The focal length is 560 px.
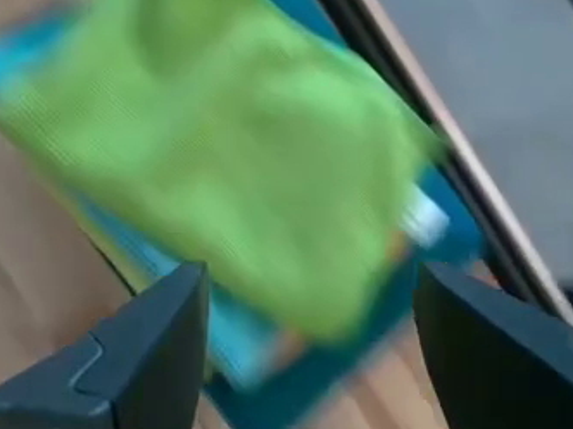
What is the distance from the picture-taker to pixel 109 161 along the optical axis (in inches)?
9.37

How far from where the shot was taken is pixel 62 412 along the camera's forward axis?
48mm

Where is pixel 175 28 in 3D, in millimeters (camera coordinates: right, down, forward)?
(-55, -92, 269)

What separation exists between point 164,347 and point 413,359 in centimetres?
35.2

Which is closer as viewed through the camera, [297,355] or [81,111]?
[81,111]

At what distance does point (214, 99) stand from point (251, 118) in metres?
0.02

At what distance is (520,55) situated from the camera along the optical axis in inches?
62.75

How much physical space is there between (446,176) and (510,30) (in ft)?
4.55

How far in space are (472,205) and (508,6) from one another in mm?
1421

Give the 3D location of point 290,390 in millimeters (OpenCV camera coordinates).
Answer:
(2, 102, 329)

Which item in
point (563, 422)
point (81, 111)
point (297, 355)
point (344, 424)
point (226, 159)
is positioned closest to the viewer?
point (563, 422)

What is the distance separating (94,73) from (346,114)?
5.09 inches

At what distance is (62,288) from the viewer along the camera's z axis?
1.081 ft

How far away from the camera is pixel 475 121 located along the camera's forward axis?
4.948ft

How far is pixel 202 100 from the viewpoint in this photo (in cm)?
26.5

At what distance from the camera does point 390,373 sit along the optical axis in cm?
39.2

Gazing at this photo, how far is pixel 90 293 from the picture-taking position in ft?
1.10

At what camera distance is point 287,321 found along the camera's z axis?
278 millimetres

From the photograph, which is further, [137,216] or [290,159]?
[290,159]

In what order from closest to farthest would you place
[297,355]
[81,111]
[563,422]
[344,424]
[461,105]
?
[563,422] < [81,111] < [297,355] < [344,424] < [461,105]

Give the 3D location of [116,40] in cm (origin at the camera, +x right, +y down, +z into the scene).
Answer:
(-7.9, -8.1, 25.1)

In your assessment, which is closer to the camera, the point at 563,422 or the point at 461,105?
the point at 563,422

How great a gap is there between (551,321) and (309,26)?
281mm
